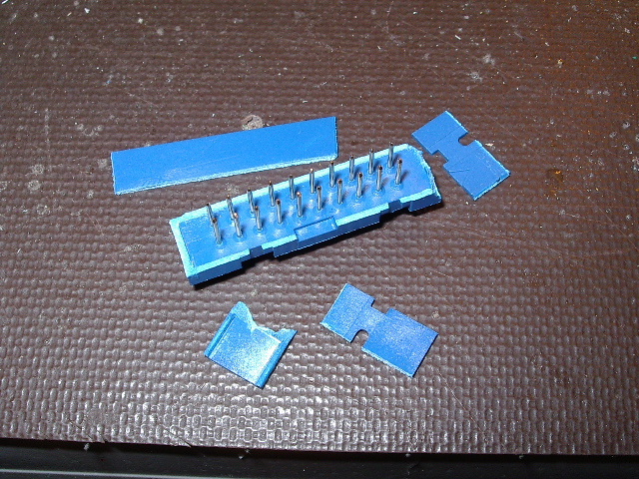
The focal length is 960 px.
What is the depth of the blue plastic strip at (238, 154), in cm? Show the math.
Edges: (112, 174), (337, 136)
Real size: about 3.0 cm
Apparent size = sqrt((337 - 112)^2 + (174 - 136)^2) = 228 px
Depth = focal length * real size / apparent size = 960 * 3.0 / 228 = 12.6 cm
